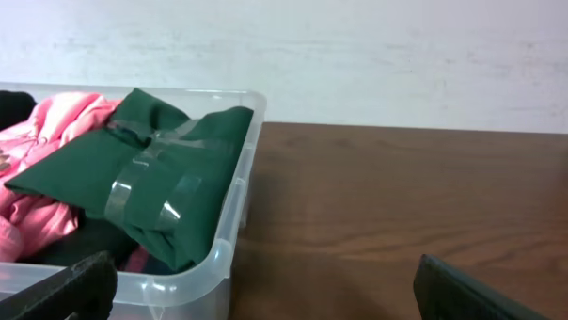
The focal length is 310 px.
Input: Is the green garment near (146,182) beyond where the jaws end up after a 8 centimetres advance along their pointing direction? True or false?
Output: True.
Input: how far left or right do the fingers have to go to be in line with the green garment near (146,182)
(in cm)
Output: Left: 7.9 centimetres.
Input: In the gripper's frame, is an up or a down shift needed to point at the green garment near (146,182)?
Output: Down.
